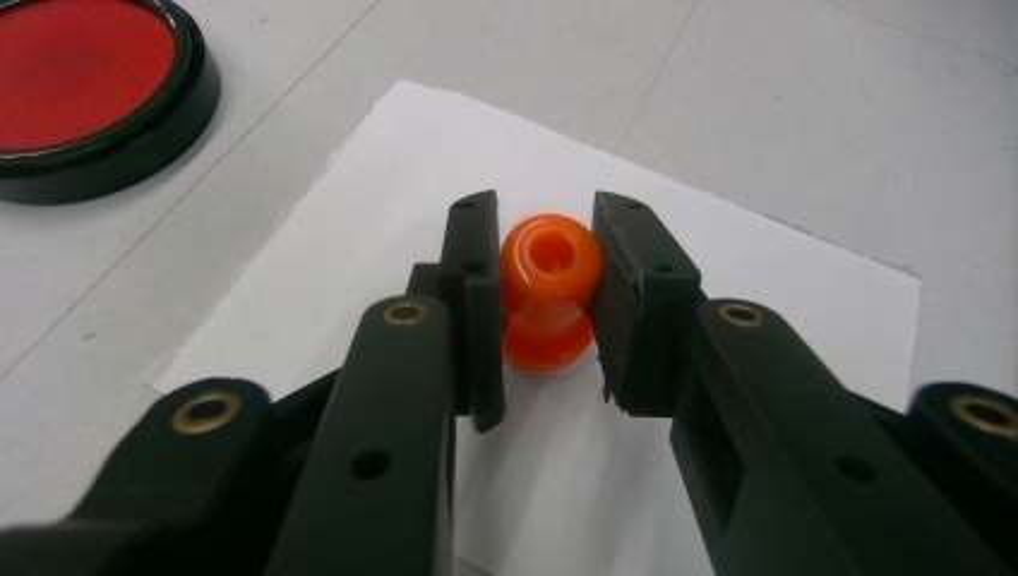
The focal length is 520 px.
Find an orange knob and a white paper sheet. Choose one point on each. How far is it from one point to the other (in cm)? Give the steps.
Orange knob: pixel (548, 250), depth ≈ 10.4 cm
White paper sheet: pixel (570, 493), depth ≈ 10.5 cm
Offset across the image ≈ 4.9 cm
Depth offset = 10.5 - 10.4 = 0.1 cm
Total distance = √(offset across the image² + depth offset²) = √(4.9² + 0.1²) = 4.9 cm
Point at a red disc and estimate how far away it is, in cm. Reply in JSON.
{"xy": [90, 49], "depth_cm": 13.5}
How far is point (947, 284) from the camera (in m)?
0.133
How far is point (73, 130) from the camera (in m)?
0.123
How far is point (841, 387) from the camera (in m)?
0.062
